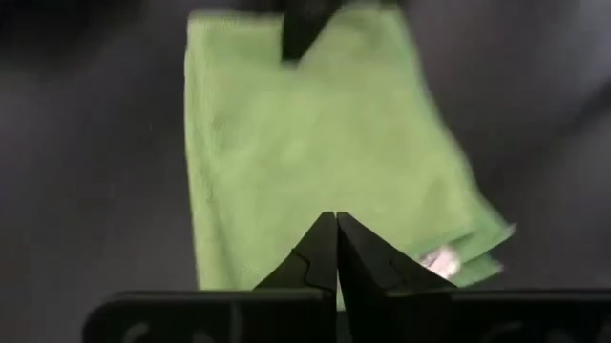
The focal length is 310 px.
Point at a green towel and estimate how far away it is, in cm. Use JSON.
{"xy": [319, 137], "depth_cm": 19.6}
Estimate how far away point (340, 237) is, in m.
0.086
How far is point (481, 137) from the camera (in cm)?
21.8
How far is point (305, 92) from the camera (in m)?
0.208
